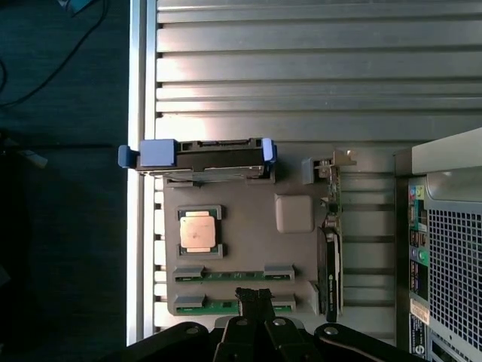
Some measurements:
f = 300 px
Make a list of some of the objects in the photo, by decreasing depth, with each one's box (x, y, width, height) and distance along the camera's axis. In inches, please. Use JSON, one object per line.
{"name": "green RAM module", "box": [175, 272, 115, 10], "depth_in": 14.1}
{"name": "green RAM module", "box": [176, 300, 115, 15], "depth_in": 13.9}

